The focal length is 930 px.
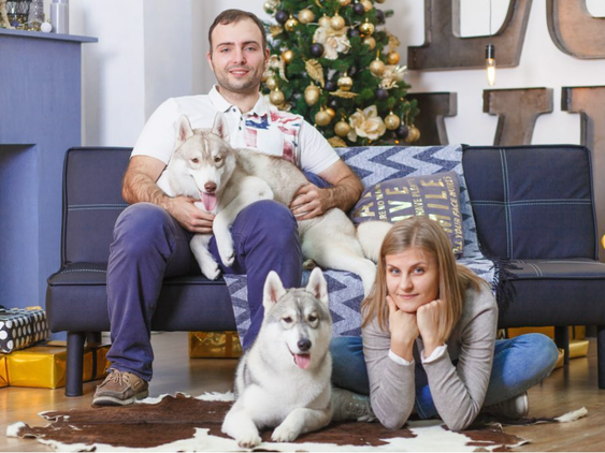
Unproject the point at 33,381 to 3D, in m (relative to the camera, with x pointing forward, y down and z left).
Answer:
(3.29, 0.54, 0.94)

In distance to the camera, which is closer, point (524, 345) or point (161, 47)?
point (524, 345)

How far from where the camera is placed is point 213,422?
8.43 feet

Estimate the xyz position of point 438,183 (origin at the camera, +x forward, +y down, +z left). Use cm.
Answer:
(342, -16, -50)

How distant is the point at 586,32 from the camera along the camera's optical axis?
4.75 metres

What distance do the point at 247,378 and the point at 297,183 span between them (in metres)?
0.97

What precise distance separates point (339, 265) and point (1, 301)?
218 cm

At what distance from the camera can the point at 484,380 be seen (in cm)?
240

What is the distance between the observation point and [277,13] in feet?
16.0

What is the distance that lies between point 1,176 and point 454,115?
7.98ft

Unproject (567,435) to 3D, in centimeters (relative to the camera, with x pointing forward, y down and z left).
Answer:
(248, 56, -71)

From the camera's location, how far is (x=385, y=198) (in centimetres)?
337

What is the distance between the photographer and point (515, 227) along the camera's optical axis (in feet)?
11.6

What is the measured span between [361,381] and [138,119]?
246cm

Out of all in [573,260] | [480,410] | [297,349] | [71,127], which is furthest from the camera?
[71,127]

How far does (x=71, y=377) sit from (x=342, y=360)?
3.30 ft

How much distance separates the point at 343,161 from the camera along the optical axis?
3498mm

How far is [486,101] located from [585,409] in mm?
2656

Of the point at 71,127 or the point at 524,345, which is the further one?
the point at 71,127

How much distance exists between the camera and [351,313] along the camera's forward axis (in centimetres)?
299

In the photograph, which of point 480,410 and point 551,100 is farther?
point 551,100

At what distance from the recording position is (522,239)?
354 centimetres

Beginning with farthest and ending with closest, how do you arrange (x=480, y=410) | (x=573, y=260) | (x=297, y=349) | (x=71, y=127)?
1. (x=71, y=127)
2. (x=573, y=260)
3. (x=480, y=410)
4. (x=297, y=349)
